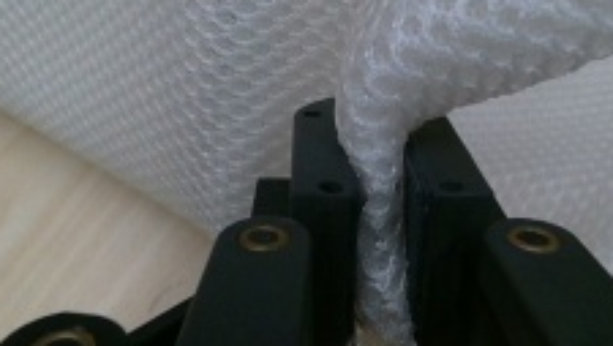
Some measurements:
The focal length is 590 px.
Now find how far the spot at [589, 110] is from the spot at [148, 257]. [centimeters]
About 13.4cm, straight-line.
Say the depth of the spot at [382, 211]. [centimeters]
Somewhere near 9.1cm.
Guess how far the spot at [194, 115] is from the lens. [centimeters]
The depth is 13.4cm.
How far away from the viewer does the spot at [486, 306] sit, in centimeters?
7.7cm.
